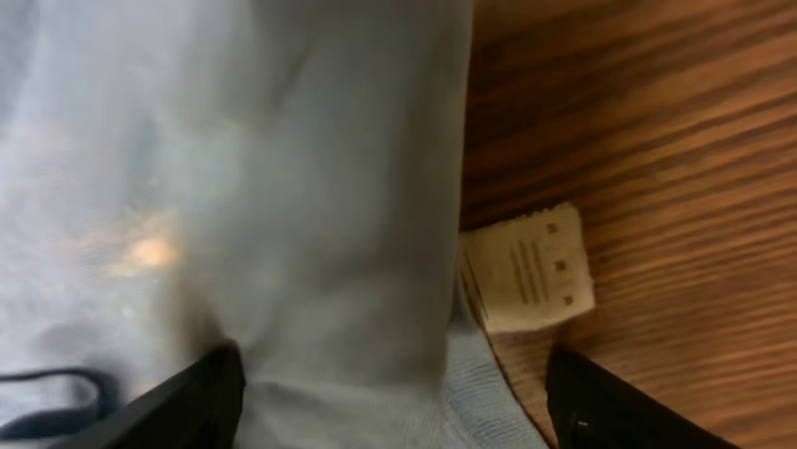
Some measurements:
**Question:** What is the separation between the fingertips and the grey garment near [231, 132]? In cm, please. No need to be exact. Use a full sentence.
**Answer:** The grey garment near [231, 132] is located 6 cm from the end effector's fingertips.

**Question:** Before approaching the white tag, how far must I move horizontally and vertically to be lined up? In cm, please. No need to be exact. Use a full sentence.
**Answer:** Aiming the tool tip at the white tag without moving forward requires 3 cm right and 3 cm up.

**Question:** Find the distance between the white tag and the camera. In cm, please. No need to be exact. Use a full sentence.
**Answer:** The camera is separated from the white tag by 9 cm.

